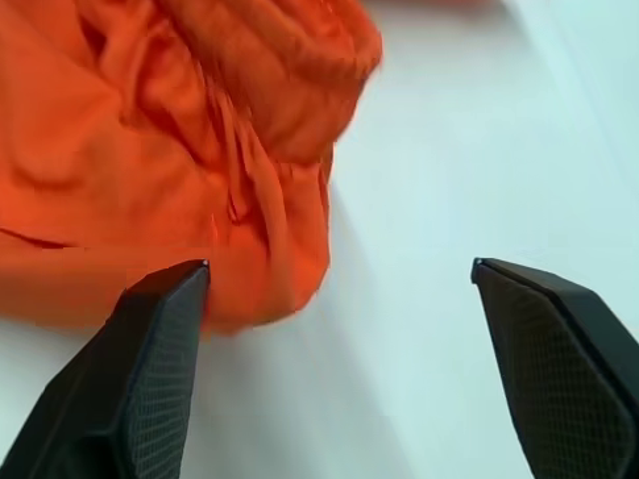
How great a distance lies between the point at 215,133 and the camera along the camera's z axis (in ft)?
0.47

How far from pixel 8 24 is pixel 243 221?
0.08 m

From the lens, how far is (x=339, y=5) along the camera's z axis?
0.14 m

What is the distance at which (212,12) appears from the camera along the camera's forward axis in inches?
5.22

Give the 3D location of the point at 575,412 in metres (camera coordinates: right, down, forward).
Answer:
(0.034, 0.023, 0.071)

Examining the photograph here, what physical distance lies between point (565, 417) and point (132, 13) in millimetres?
142

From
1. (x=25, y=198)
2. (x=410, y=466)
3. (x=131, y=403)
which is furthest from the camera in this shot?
(x=410, y=466)

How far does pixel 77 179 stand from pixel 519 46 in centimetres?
27.9

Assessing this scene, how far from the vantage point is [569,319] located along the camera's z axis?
74 mm

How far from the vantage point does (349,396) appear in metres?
0.20

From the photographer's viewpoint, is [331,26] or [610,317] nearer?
[610,317]

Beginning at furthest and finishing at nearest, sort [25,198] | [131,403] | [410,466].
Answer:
[410,466] → [25,198] → [131,403]

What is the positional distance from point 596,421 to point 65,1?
0.517 ft

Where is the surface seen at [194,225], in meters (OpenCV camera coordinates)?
(-0.031, -0.004, 0.129)

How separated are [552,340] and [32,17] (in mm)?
147

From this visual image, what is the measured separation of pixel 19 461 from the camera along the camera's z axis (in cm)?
5.5

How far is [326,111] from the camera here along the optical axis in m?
0.13

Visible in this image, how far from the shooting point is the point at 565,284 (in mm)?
82

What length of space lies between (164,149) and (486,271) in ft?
0.28

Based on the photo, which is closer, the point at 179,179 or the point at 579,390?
the point at 579,390

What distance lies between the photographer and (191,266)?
94 mm

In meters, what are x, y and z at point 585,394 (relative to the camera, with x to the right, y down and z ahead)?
(0.034, 0.020, 0.068)

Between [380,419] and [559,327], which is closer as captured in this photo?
[559,327]
